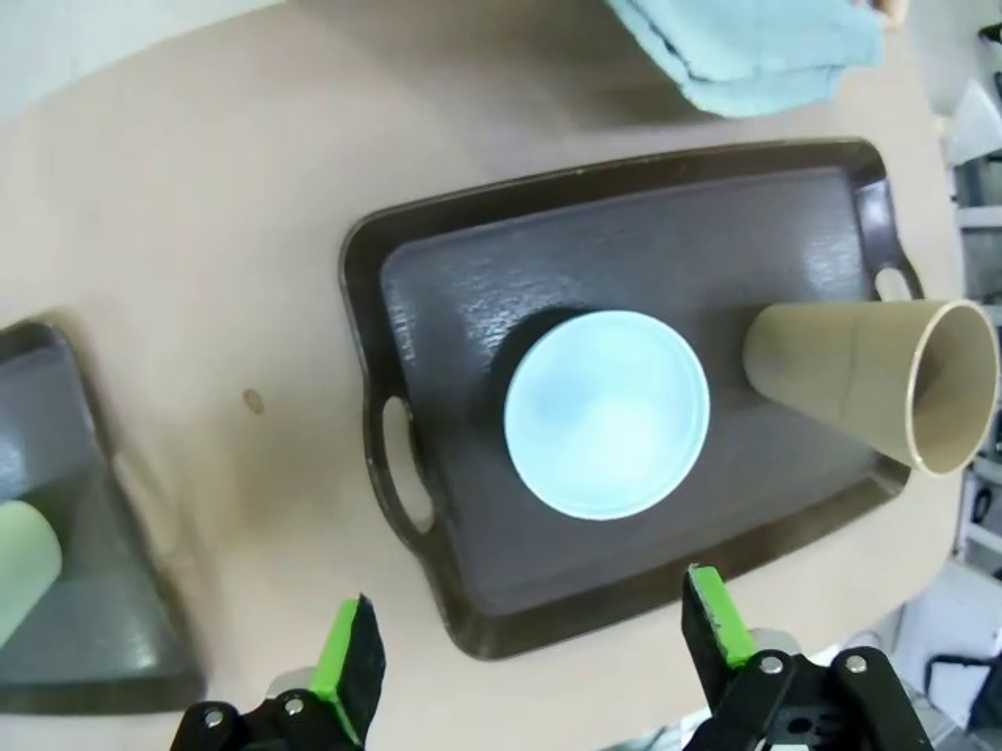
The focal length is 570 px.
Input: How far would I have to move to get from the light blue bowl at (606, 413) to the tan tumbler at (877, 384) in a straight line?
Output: 15.1 centimetres.
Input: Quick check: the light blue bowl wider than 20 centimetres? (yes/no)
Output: No.
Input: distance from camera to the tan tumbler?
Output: 23.1 centimetres.
